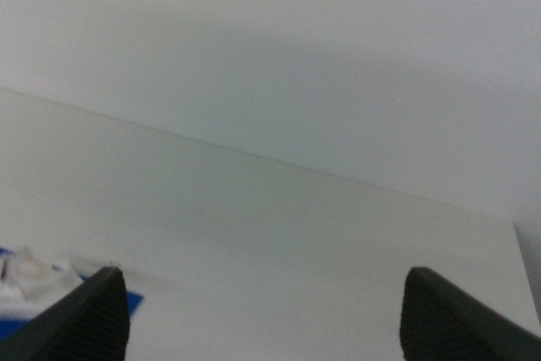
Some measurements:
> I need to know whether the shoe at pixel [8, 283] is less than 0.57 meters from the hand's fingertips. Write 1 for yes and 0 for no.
1
